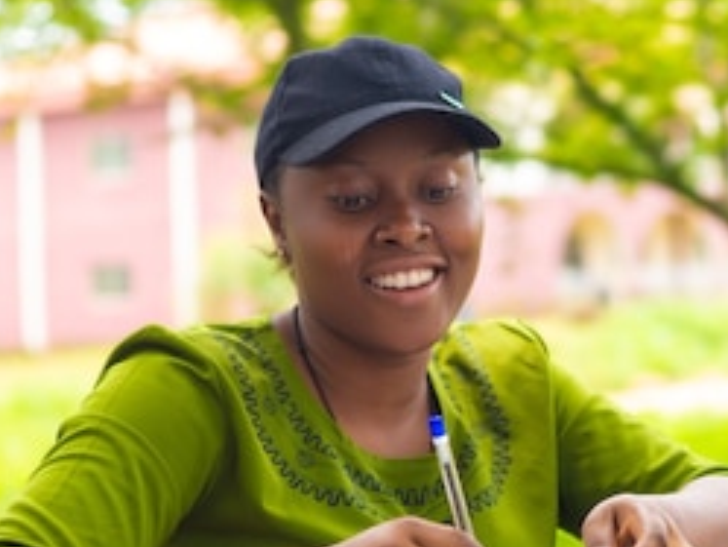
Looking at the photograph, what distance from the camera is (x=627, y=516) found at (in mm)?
2010

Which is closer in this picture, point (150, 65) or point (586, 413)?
point (586, 413)

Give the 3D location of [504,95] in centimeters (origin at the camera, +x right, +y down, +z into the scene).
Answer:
(47, -60, 713)

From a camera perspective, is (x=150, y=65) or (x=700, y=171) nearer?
(x=150, y=65)

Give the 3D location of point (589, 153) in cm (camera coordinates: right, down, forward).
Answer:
(75, -40, 703)

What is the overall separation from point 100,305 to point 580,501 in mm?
24494

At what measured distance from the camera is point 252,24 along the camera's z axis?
21.7 feet

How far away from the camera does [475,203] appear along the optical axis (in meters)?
2.26

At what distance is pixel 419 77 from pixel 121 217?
79.9ft

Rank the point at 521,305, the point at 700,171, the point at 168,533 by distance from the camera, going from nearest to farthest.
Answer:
the point at 168,533
the point at 700,171
the point at 521,305

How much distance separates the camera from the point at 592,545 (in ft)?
6.49

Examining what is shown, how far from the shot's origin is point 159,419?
2119mm

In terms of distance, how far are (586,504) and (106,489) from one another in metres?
0.69

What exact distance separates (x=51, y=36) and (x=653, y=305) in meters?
12.9

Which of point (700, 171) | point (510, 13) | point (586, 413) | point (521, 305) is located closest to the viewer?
point (586, 413)

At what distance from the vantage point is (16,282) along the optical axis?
90.7 ft

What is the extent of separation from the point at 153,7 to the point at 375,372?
4553 millimetres

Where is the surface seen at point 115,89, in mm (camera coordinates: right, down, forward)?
(-808, -600, 6978)

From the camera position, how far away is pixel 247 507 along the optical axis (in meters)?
2.17

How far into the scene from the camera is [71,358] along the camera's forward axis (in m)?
19.8

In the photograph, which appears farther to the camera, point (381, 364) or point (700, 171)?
point (700, 171)

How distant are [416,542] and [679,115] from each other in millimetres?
5596
